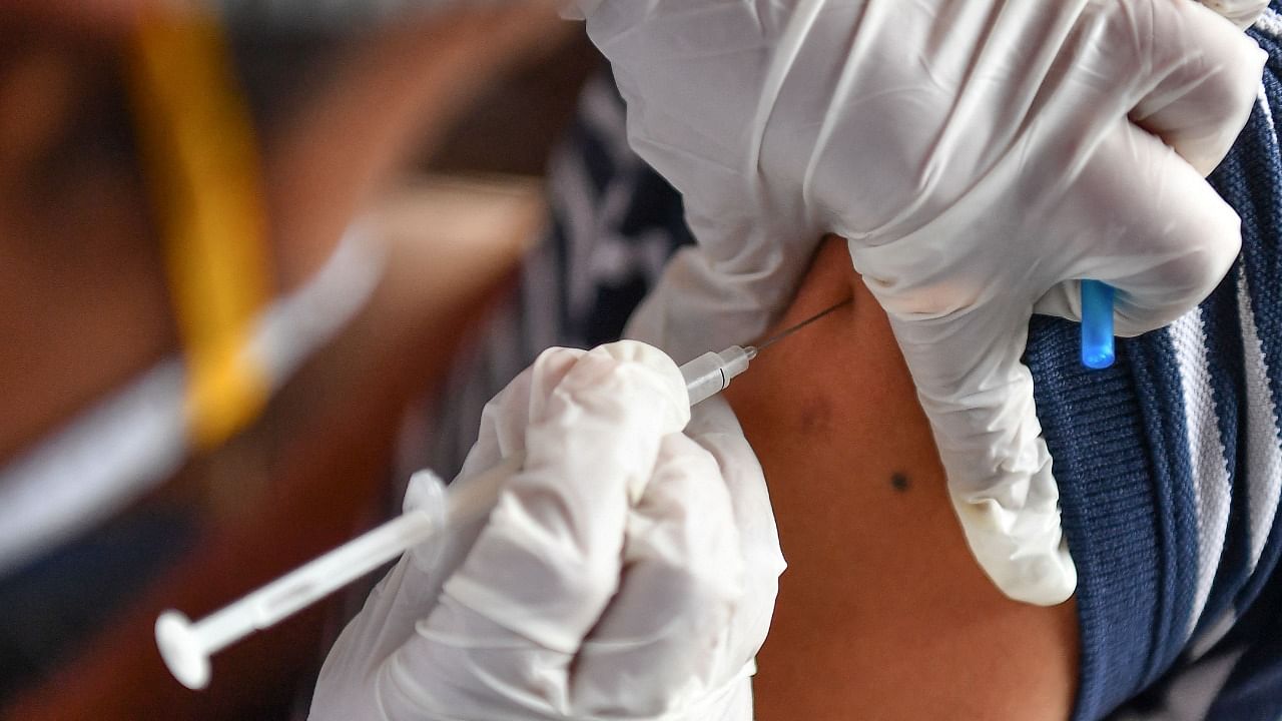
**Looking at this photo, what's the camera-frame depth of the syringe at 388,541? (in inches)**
7.8 in.

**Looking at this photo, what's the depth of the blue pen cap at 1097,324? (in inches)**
8.7 in.

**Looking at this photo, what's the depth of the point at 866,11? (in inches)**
8.3 in.

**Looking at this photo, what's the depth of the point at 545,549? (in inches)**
7.9 in.

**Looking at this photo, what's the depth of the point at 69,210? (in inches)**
9.0 in.

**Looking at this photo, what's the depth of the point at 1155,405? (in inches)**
9.6 in.

